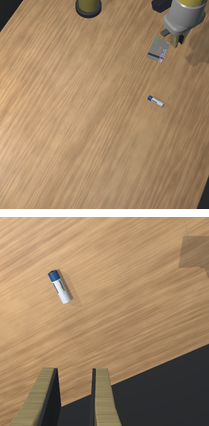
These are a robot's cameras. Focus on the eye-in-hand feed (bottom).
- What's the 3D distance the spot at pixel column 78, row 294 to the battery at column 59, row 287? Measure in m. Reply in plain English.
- The spot at pixel column 78, row 294 and the battery at column 59, row 287 sit about 0.035 metres from each other.
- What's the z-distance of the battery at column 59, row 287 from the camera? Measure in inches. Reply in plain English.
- From the lens, the battery at column 59, row 287 is about 12.0 inches away.
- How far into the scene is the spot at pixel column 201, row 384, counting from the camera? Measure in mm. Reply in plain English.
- From the lens, the spot at pixel column 201, row 384 is about 1403 millimetres away.
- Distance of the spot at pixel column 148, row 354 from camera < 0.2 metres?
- No
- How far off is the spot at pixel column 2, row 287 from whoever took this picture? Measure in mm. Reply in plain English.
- In camera coordinates, the spot at pixel column 2, row 287 has a depth of 318 millimetres.
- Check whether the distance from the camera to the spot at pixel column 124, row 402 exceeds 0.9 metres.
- Yes
